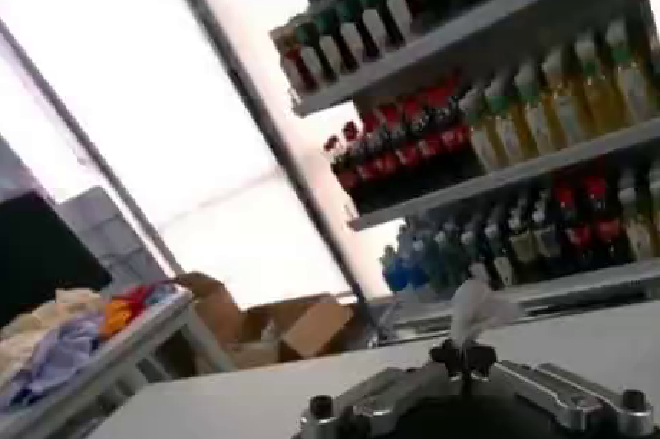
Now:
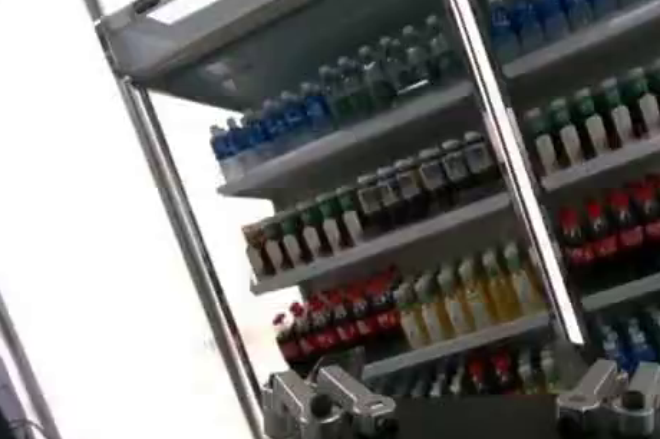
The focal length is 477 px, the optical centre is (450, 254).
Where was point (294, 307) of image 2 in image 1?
[347, 128]
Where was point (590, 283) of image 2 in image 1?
out of view
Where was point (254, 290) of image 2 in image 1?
[299, 111]
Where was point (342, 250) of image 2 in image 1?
[391, 50]
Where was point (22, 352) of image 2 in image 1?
[119, 184]
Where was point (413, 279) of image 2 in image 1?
[484, 82]
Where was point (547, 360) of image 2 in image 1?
[657, 183]
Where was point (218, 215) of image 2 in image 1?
[257, 22]
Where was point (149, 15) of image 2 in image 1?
out of view
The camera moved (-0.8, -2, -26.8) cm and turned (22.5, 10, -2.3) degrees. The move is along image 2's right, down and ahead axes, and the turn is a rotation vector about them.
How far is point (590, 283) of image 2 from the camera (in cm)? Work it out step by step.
In image 1: out of view, so can't triangulate
Depth: about 134.3 cm
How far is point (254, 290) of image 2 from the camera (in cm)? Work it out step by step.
In image 1: (299, 111)
Lens distortion: small
With the camera's turn undone = (299, 111) rotated by (-22.5, -10, 2.3) degrees = (211, 292)
Disparity in x = 211 - 254 = -43 px
Pixels from centre = 211 - 450 = -239 px
Depth = (focal length * move right - pixels from centre * move ahead) / disparity = (477 * (-0.8) - (-239) * (-26.8)) / (-43) = (-381.6 - 6405.2) / (-43) = -6786.8 / (-43) = 157.8 cm
